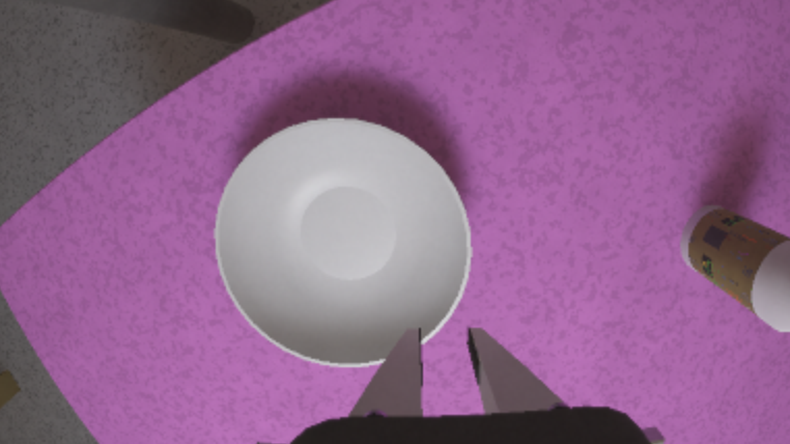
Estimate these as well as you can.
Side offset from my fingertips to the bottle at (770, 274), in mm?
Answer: Right 239 mm
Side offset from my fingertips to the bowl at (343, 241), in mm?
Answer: Left 67 mm
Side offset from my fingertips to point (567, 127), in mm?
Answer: Right 116 mm
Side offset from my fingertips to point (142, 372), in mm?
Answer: Left 305 mm
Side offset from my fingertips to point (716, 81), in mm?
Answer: Right 263 mm
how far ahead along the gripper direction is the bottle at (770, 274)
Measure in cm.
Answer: 10.6 cm
